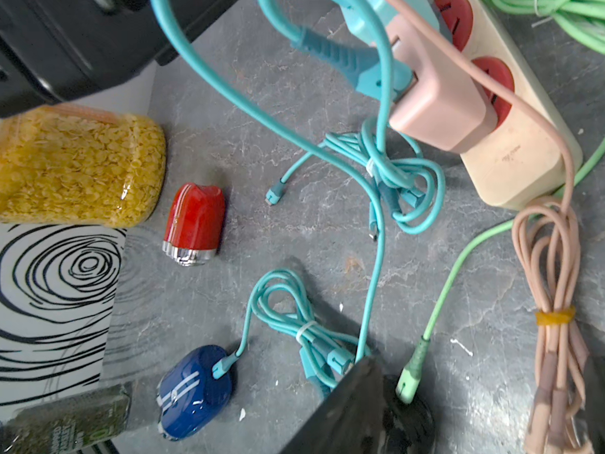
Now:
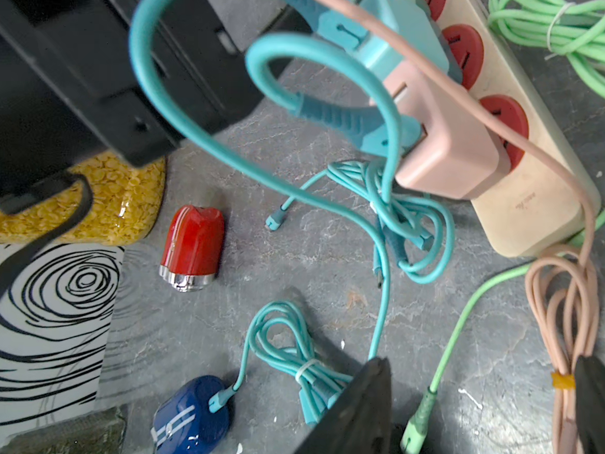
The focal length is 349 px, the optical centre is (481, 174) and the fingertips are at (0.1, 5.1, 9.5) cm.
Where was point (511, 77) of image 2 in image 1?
[499, 39]
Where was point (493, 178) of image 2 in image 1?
[481, 132]
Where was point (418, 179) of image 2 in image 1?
[410, 123]
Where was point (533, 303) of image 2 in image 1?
[520, 252]
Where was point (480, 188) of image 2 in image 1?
[469, 141]
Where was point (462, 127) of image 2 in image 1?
[450, 76]
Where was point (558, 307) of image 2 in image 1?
[541, 253]
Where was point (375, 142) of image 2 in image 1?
[370, 81]
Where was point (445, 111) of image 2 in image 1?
[435, 60]
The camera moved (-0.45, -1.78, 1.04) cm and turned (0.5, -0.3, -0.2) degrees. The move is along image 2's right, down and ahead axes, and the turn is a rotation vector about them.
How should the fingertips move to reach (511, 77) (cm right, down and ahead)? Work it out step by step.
Same point in image 1: (499, 39)
Lens distortion: small, but non-square pixels can throw off triangulation
Depth: about 15.6 cm
Right of the camera: about 1.4 cm
Down from the camera: about -4.1 cm
From the fingertips = (right, down, depth) - fingertips = (1.4, -4.1, 15.6) - (0.1, 5.1, 9.5) = (1.3, -9.2, 6.1) cm
Is that point where the fingertips would close? no
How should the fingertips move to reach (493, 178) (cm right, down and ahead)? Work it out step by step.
Same point in image 1: (481, 132)
Lens distortion: small
With the camera's turn undone = (481, 132) rotated by (-0.5, 0.3, 0.2) degrees = (483, 135)
Shift in y = 135 - 178 = -43 px
Pixels from centre = 135 - 174 = -39 px
Depth = (focal length * move down - pixels from centre * move ahead) / shift = (349 * (-1.78) - (-39) * 1.04) / (-43) = (-621.22 - (-40.56)) / (-43) = -580.66 / (-43) = 13.5 cm
Right of the camera = (x - centre x) * depth / focal length = (493 - 481) * 13.5 / 349 = 0.5 cm
Down from the camera = (y - centre y) * depth / focal length = (178 - 174) * 13.5 / 349 = 0.2 cm
From the fingertips = (right, down, depth) - fingertips = (0.5, 0.2, 13.5) - (0.1, 5.1, 9.5) = (0.4, -4.9, 4.0) cm
Is that point where the fingertips would close? no
